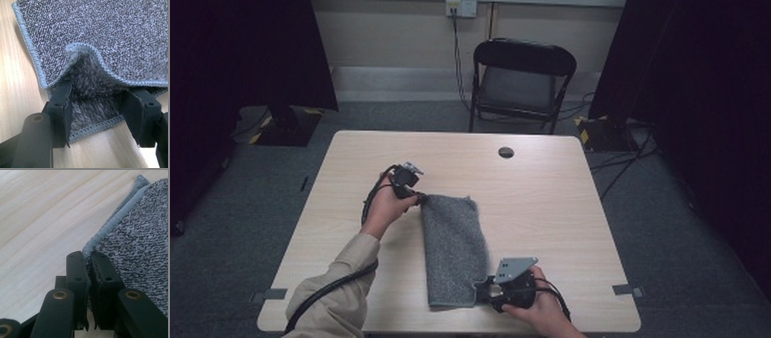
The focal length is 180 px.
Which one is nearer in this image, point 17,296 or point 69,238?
point 17,296

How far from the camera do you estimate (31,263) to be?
0.450 feet

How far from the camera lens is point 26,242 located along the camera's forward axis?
142 millimetres

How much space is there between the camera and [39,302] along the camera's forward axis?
128 mm

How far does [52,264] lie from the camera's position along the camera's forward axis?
14.0 centimetres

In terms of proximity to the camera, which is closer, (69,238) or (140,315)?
(140,315)

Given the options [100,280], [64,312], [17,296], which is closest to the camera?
[64,312]

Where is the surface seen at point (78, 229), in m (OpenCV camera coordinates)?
(-0.005, -0.020, 0.154)

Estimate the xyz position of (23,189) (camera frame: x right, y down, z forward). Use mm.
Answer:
(-55, -59, 159)

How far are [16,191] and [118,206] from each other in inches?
3.69

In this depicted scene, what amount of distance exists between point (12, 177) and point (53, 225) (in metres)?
0.062

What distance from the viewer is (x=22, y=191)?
158mm

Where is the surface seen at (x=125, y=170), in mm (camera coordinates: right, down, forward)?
(41, -84, 185)

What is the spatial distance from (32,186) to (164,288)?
137mm

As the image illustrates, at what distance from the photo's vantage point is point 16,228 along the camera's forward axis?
0.476 ft

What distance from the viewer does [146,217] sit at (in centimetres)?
14.9

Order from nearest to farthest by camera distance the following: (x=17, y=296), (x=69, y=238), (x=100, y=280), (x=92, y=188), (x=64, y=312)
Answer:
1. (x=64, y=312)
2. (x=100, y=280)
3. (x=17, y=296)
4. (x=69, y=238)
5. (x=92, y=188)

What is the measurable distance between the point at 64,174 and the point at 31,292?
11.5 cm

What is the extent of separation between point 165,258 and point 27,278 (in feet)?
0.331

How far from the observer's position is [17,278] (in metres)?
0.132

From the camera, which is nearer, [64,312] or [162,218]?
[64,312]

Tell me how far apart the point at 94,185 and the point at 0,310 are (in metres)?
0.136

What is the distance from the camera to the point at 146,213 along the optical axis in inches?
5.99
